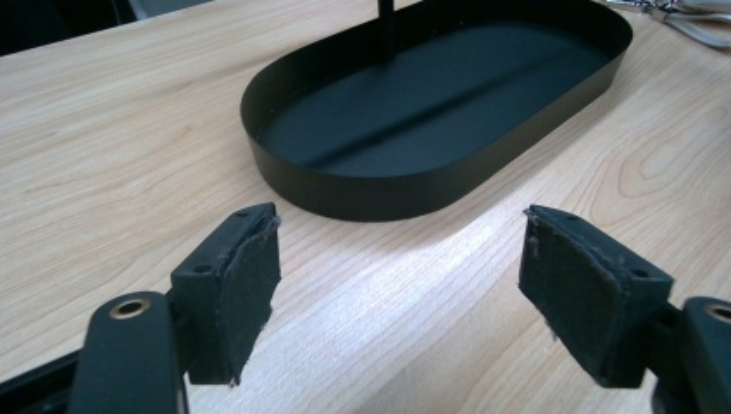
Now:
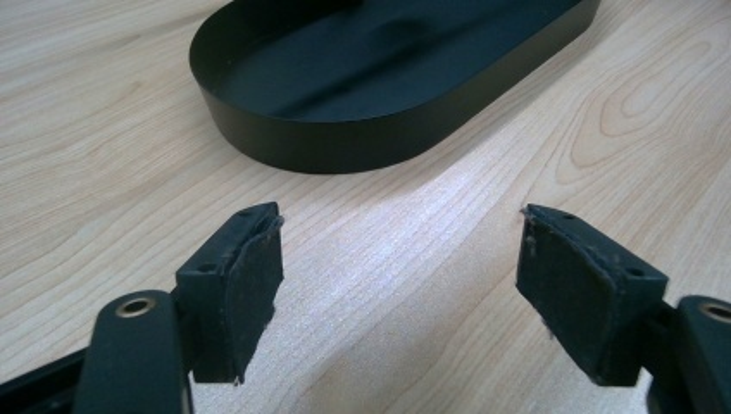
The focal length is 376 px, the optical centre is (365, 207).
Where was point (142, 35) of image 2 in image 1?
[193, 82]
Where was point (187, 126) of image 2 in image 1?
[232, 170]
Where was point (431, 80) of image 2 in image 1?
[458, 135]
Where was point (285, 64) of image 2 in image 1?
[322, 115]
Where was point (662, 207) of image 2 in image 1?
[680, 270]
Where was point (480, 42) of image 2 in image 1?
[504, 99]
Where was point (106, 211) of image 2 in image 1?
[157, 246]
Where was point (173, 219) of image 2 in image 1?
hidden
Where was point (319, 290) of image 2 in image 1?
[350, 333]
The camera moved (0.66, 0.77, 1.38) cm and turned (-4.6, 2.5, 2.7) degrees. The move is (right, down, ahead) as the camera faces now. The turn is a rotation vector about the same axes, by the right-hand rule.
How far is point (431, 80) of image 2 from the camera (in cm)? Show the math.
Same point in image 1: (458, 135)
Lens distortion: small
With the camera's turn undone = (458, 135) rotated by (4.6, -2.5, -2.7) degrees = (438, 100)
Parallax in y = 100 − 80 = 20 px
Pixels from centre = 100 − 207 = -107 px
Depth = (focal length × move down − pixels from centre × move ahead) / parallax = (376 × 0.77 − (-107) × 1.38) / 20 = (289.52 − (-147.66)) / 20 = 437.18 / 20 = 21.9 cm
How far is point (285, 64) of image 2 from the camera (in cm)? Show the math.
Same point in image 1: (322, 115)
Lens distortion: small
With the camera's turn undone = (322, 115) rotated by (4.6, -2.5, -2.7) degrees = (299, 84)
Parallax in y = 84 − 64 = 20 px
Pixels from centre = 84 − 207 = -123 px
Depth = (focal length × move down − pixels from centre × move ahead) / parallax = (376 × 0.77 − (-123) × 1.38) / 20 = (289.52 − (-169.74)) / 20 = 459.26 / 20 = 23.0 cm
